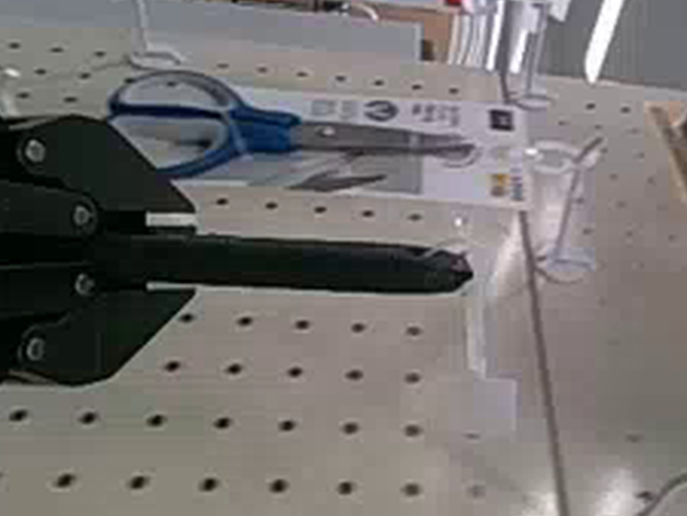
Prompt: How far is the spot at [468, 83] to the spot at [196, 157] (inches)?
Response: Approximately 11.0 in

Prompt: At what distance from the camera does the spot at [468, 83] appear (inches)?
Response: Approximately 20.3 in

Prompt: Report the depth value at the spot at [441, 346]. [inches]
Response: Approximately 13.6 in

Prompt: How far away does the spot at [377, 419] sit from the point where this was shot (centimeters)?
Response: Approximately 31.8 cm

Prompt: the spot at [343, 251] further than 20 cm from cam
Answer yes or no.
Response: No

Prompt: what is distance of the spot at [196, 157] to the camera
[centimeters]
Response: Approximately 31.0 cm

